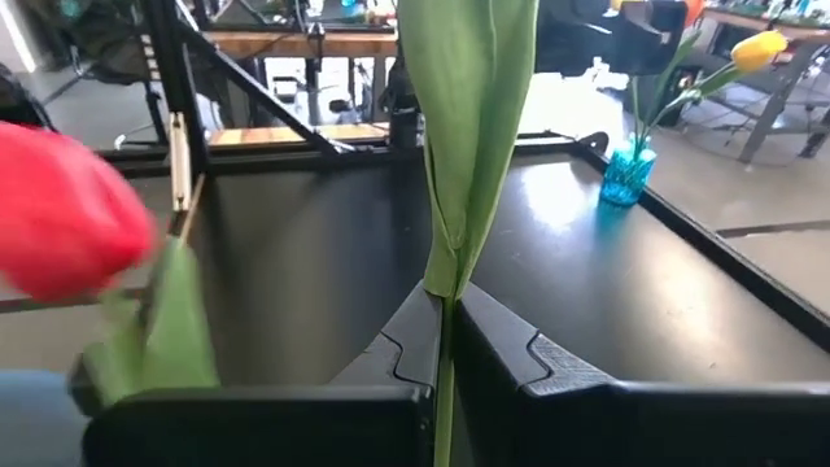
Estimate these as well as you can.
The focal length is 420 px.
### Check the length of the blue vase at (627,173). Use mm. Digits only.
96

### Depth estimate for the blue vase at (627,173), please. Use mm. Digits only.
680

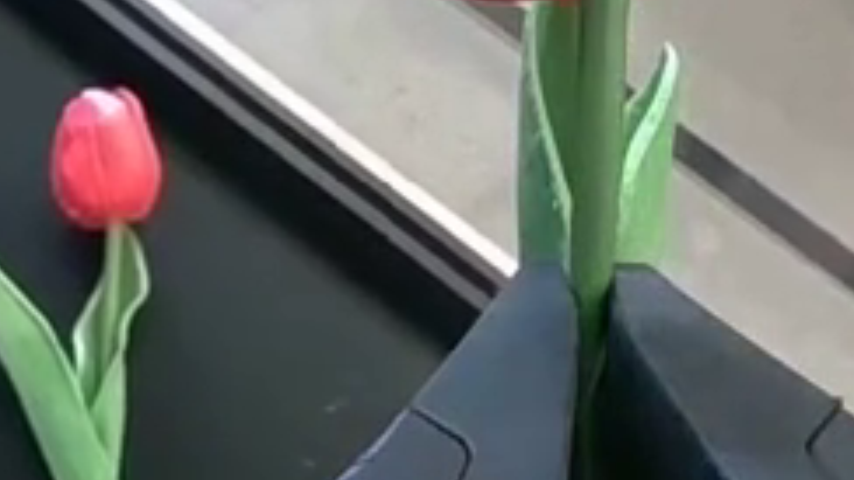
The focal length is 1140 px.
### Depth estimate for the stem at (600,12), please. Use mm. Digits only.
102

